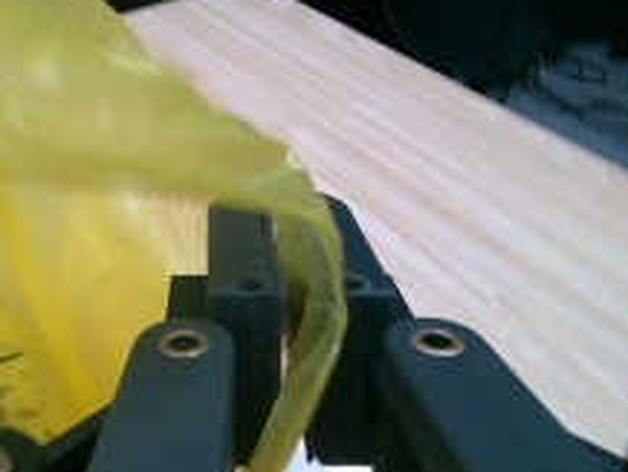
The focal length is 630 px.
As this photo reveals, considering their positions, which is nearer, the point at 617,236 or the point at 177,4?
the point at 617,236

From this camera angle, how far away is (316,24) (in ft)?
1.99

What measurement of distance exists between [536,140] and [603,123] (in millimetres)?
1455

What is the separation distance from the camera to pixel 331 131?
1.559 feet

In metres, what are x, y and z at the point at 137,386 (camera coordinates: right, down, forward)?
(-0.017, 0.014, 0.060)

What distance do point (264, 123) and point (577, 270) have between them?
0.23 meters

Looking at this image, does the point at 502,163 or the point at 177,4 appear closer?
the point at 502,163

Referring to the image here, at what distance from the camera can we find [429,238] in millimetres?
407

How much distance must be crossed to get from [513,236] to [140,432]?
1.286 feet

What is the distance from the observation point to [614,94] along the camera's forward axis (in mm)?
1930

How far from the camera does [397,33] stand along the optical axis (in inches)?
63.71

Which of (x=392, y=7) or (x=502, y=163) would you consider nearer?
(x=502, y=163)

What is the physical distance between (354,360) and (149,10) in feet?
1.91

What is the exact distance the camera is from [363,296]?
0.254 ft

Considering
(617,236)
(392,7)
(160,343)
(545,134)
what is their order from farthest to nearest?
(392,7)
(545,134)
(617,236)
(160,343)

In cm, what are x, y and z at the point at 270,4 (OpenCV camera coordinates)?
(-4.4, -23.6, 62.6)

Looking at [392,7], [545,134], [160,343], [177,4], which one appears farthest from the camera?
[392,7]

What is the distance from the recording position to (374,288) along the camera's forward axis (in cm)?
7.9

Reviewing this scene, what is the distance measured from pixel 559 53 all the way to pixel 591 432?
1891 mm

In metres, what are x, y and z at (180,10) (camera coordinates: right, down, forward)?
(-0.130, -0.221, 0.592)

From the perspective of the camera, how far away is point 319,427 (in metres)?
0.08

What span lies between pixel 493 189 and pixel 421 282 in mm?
112

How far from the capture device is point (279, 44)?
566mm
